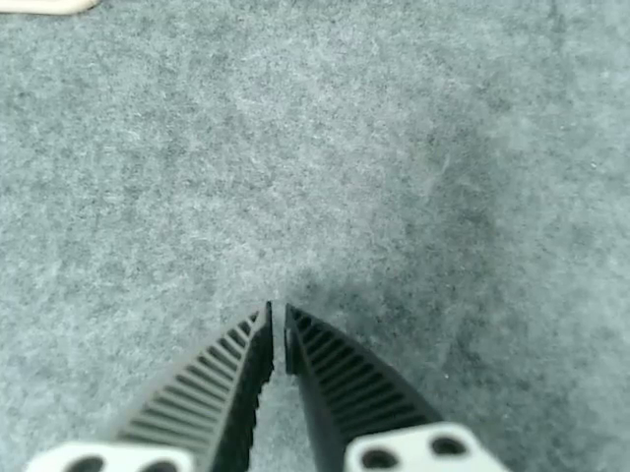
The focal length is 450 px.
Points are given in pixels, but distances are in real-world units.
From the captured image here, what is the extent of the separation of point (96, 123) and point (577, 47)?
156 mm

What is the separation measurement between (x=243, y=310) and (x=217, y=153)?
4.8 centimetres

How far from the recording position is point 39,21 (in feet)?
0.456

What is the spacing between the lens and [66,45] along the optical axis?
13.8cm

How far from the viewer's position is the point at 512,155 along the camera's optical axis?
5.65 inches

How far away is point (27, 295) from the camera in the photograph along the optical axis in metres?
0.130

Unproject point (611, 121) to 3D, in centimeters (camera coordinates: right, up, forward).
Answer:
(10.1, 3.6, 14.7)

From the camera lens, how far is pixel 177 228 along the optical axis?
0.135 meters

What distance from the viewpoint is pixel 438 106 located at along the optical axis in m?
0.143

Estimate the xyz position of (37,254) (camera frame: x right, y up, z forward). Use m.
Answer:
(-0.078, -0.007, 0.132)

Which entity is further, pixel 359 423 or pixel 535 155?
pixel 535 155

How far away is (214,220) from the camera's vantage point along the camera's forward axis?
0.136 meters

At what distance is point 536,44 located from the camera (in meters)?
0.147

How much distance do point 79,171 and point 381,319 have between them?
10.1cm

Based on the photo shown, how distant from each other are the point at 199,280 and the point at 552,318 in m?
0.109

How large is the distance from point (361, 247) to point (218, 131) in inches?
2.25

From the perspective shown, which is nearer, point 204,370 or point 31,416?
point 204,370

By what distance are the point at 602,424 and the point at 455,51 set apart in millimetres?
126

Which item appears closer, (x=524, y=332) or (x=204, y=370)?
(x=204, y=370)

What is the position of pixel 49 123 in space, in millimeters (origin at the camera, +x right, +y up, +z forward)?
(-77, 32, 136)

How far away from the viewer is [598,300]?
14.1cm
